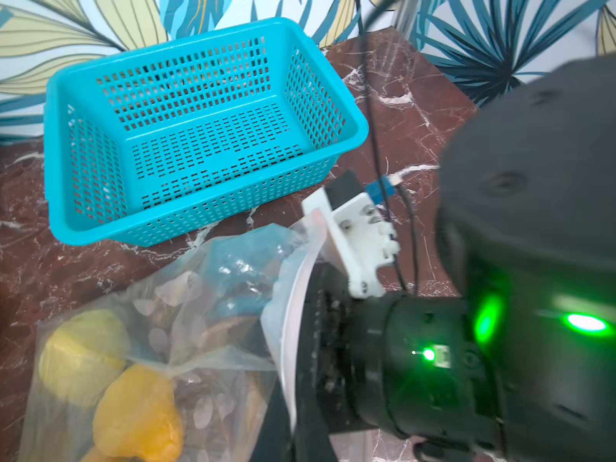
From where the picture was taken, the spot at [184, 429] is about 23 cm away.
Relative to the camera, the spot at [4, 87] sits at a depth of 36 cm.
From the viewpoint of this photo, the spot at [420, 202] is 41 cm away.
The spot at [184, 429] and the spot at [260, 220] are 24 cm apart.
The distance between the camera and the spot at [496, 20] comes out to 46 cm.
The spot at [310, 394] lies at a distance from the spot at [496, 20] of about 63 cm.
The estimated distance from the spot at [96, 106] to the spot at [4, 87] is 16 cm.
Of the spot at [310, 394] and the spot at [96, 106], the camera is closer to the spot at [310, 394].
